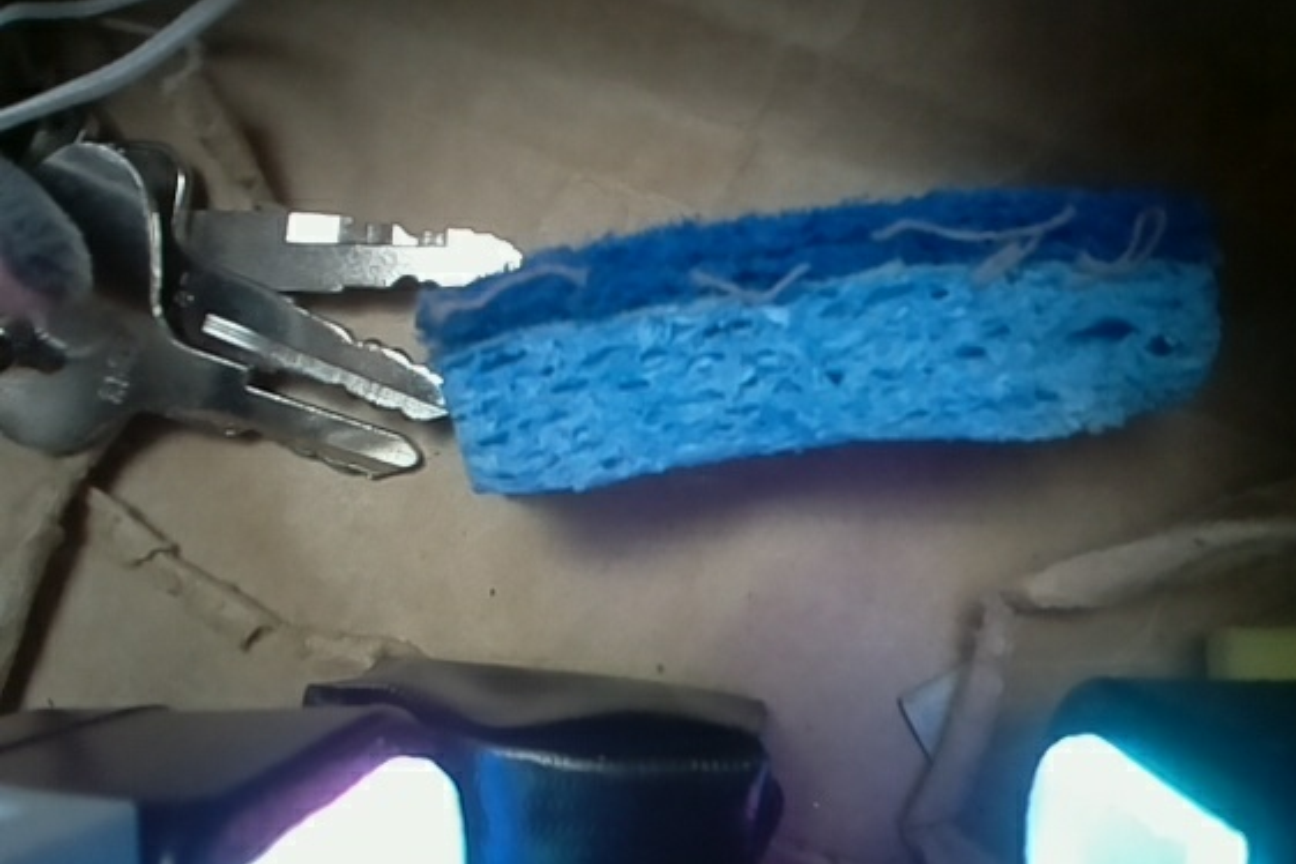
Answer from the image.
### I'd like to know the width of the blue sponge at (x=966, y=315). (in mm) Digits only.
19

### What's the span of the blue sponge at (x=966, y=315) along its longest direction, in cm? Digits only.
6.5

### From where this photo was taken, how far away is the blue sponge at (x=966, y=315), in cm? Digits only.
6.2

